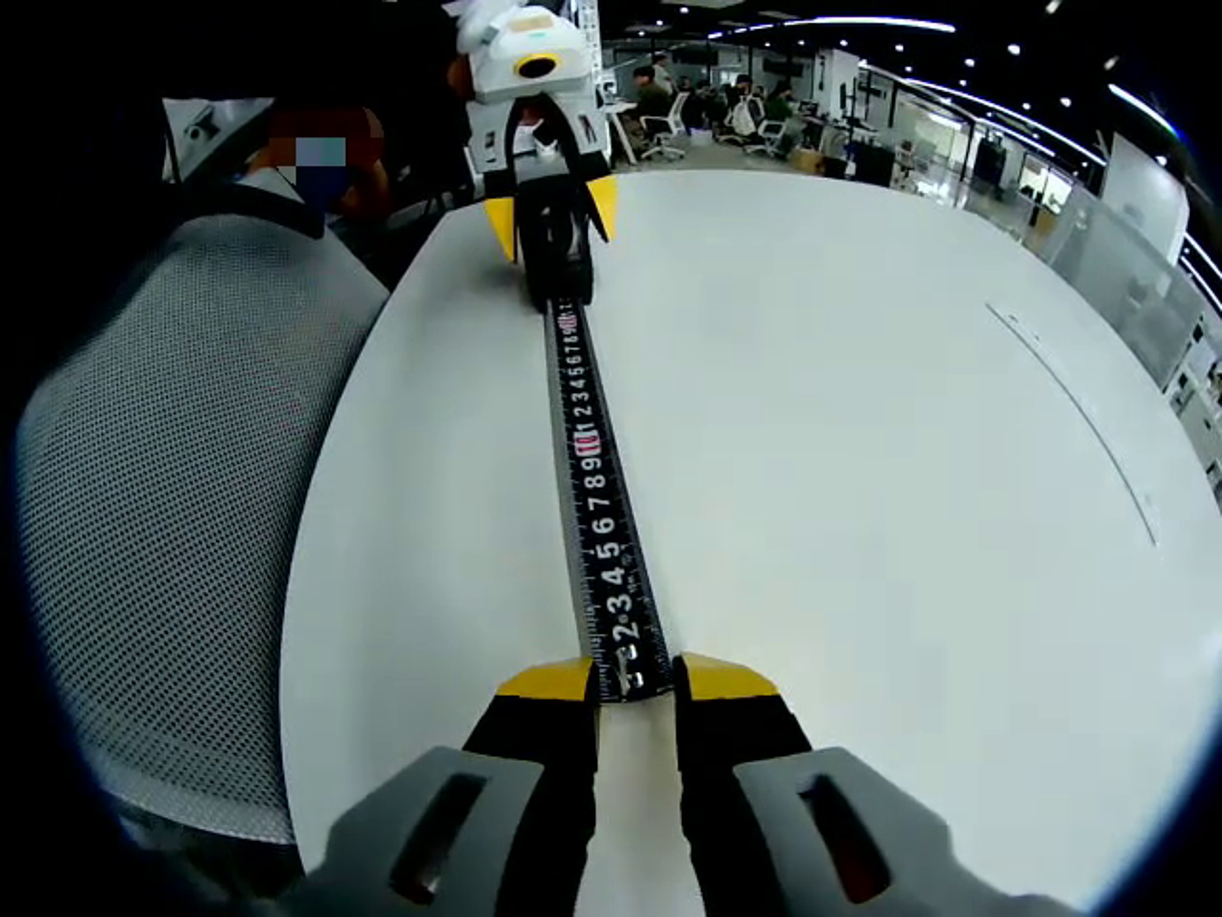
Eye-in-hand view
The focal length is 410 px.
the tape measure at <613, 597> distance from viewpoint (centimeters) = 13
